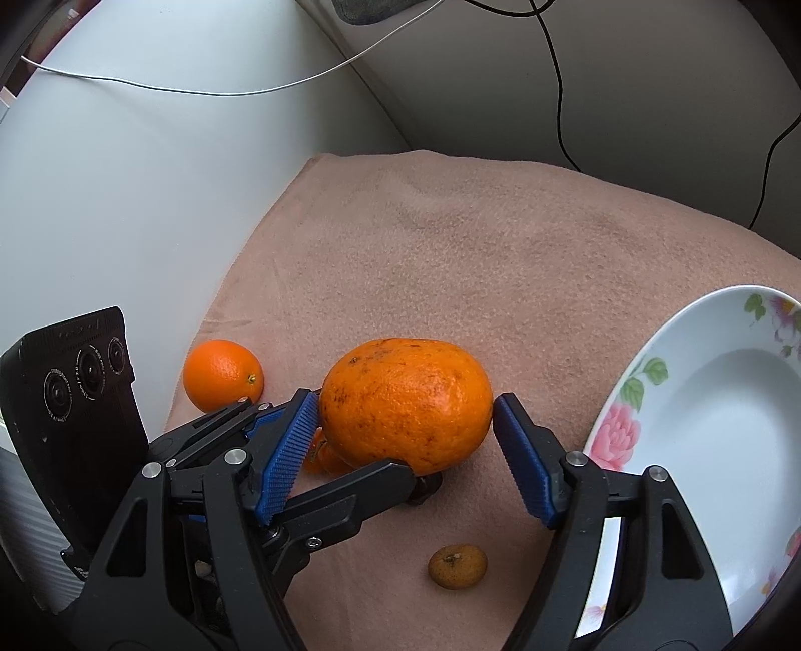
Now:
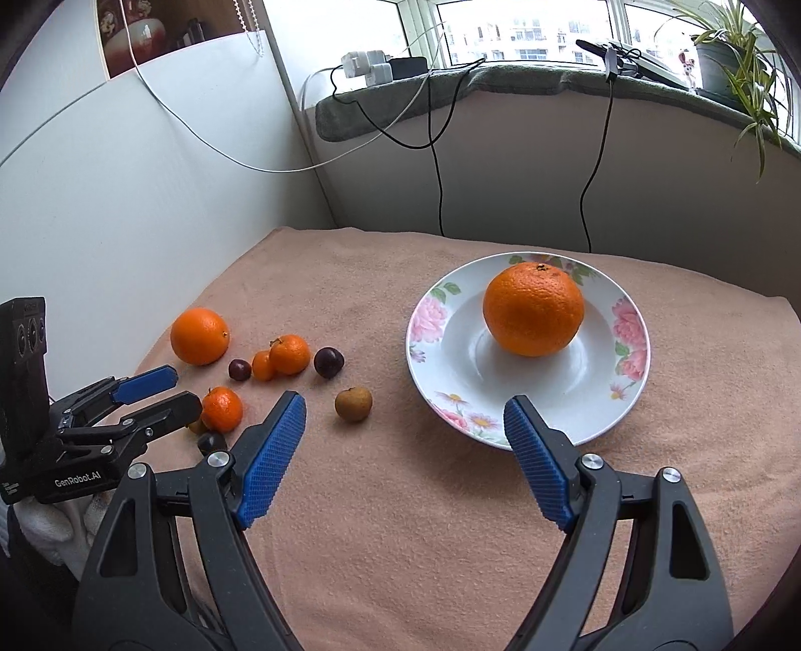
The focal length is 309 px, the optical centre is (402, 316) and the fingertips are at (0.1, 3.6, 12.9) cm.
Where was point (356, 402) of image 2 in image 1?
[463, 576]
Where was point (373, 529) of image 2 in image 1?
out of view
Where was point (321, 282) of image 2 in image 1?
[387, 272]
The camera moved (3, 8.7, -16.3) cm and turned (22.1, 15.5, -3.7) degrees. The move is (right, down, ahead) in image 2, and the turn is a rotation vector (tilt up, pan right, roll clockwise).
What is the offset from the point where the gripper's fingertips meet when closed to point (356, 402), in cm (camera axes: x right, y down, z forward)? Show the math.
Match in image 1: (463, 576)
Lens distortion: too large to triangulate
Depth by eye ~ 20.9 cm
Right of the camera ~ -3.2 cm
Down from the camera ~ 6.1 cm
From the fingertips = (right, down, depth) - fingertips = (-3.2, 6.1, 20.9) - (0.1, 3.6, 12.9) = (-3.3, 2.5, 8.0) cm
Between the fingers? no
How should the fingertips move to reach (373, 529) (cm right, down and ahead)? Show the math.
Match in image 1: out of view, so can't triangulate
Depth by eye ~ 15.5 cm
Right of the camera ~ -1.8 cm
Down from the camera ~ 12.9 cm
From the fingertips = (right, down, depth) - fingertips = (-1.8, 12.9, 15.5) - (0.1, 3.6, 12.9) = (-1.9, 9.3, 2.6) cm
Between the fingers? no
